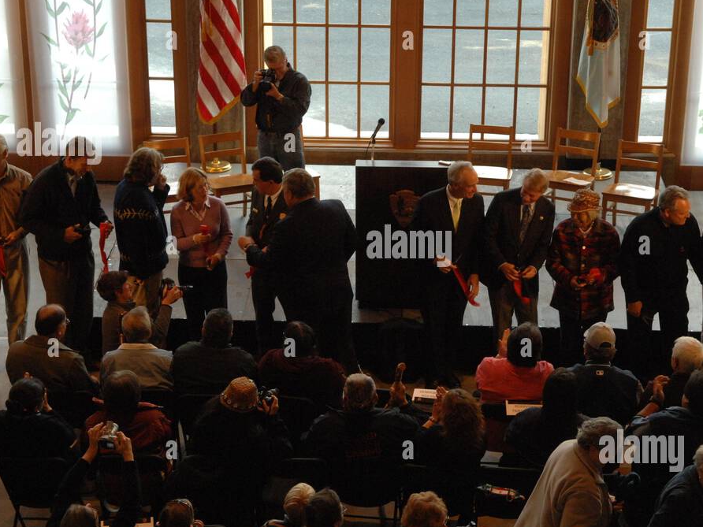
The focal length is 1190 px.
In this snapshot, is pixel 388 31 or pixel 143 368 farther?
pixel 388 31

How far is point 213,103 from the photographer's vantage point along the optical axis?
10565 millimetres

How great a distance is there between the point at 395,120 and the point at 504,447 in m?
6.13

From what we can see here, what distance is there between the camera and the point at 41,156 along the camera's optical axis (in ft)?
37.9

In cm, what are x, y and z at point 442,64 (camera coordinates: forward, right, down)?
(1545, 119, -259)

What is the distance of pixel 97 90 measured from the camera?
1127 cm

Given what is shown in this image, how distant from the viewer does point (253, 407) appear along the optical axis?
17.7 feet

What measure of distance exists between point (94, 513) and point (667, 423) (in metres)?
2.50

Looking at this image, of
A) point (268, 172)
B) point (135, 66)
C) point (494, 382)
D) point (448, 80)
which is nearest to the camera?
point (494, 382)

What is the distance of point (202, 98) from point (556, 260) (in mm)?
4494

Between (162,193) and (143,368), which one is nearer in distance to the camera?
(143,368)

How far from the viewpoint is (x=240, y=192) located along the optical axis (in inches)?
389

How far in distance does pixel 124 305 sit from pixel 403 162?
7.22ft

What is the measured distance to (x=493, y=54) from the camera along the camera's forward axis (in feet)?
37.3

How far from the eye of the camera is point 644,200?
948 centimetres

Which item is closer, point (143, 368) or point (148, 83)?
point (143, 368)

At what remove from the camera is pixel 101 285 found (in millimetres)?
6723

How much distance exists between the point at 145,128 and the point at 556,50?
156 inches

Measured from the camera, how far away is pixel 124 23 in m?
11.1

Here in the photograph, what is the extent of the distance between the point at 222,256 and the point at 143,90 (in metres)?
4.33

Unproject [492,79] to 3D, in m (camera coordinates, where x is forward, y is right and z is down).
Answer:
(11.42, 1.36, -1.77)

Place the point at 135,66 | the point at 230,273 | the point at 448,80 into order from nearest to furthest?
the point at 230,273 < the point at 135,66 < the point at 448,80

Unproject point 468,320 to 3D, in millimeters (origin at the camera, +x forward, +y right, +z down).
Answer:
(8121, 805, 390)
